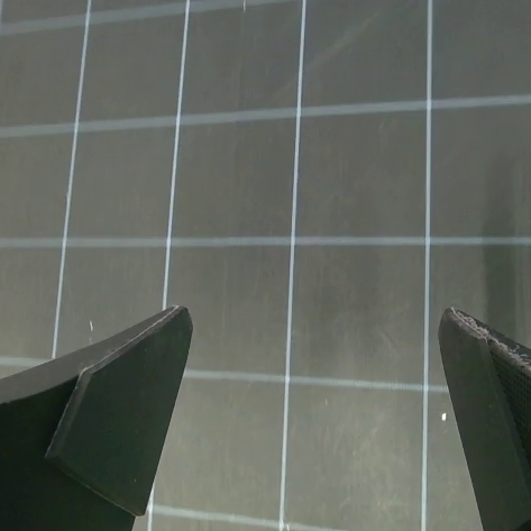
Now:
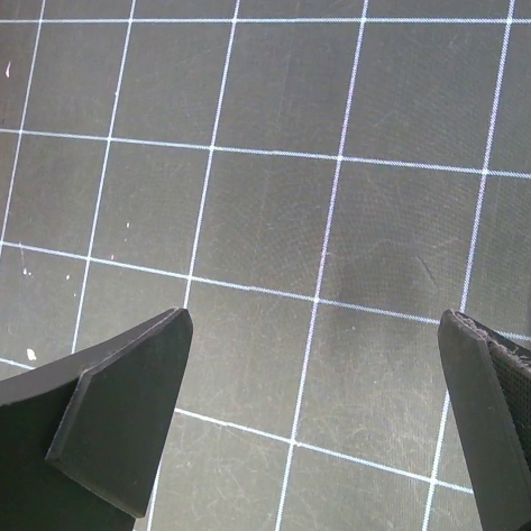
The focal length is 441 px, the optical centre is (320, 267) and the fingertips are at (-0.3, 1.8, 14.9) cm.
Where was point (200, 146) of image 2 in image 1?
[157, 241]
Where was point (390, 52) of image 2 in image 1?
[326, 139]
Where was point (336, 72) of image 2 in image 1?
[279, 161]
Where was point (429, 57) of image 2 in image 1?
[362, 142]
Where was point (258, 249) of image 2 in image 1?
[225, 336]
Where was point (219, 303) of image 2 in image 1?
[193, 393]
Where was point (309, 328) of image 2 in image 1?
[284, 407]
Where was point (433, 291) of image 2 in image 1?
[397, 356]
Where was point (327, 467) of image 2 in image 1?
out of view
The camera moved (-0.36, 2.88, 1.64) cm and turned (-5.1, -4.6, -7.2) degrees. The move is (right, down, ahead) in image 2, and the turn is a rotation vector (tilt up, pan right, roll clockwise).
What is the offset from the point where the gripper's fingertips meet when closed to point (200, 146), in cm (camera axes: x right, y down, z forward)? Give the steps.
In image 1: (157, 241)
Lens distortion: small
With the camera's turn undone = (157, 241) rotated by (5.1, 4.6, 7.2) degrees = (201, 185)
Disparity in y = 185 - 146 = 39 px
Pixels from centre = 185 - 267 = -82 px
Depth = (focal length * move down - pixels from centre * move ahead) / disparity = (441 * 2.88 - (-82) * 1.64) / 39 = (1270.08 - (-134.48)) / 39 = 1404.56 / 39 = 36.0 cm
Right of the camera = (x - centre x) * depth / focal length = (200 - 320) * 36.0 / 441 = -9.8 cm
Down from the camera = (y - centre y) * depth / focal length = (146 - 267) * 36.0 / 441 = -9.9 cm
From the fingertips = (right, down, depth) - fingertips = (-9.8, -9.9, 36.0) - (-0.3, 1.8, 14.9) = (-9.5, -11.7, 21.1) cm
Would the fingertips close on that exact spot? no
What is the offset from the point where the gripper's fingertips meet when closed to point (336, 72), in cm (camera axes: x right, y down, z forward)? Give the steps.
In image 1: (279, 161)
Lens distortion: small
With the camera's turn undone = (279, 161) rotated by (5.1, 4.6, 7.2) degrees = (330, 117)
Disparity in y = 117 - 72 = 45 px
Pixels from centre = 117 - 267 = -150 px
Depth = (focal length * move down - pixels from centre * move ahead) / disparity = (441 * 2.88 - (-150) * 1.64) / 45 = (1270.08 - (-246)) / 45 = 1516.08 / 45 = 33.7 cm
Right of the camera ~ 1.2 cm
Down from the camera ~ -15.1 cm
From the fingertips = (right, down, depth) - fingertips = (1.2, -15.1, 33.7) - (-0.3, 1.8, 14.9) = (1.5, -16.9, 18.8) cm
Would the fingertips close on that exact spot? no
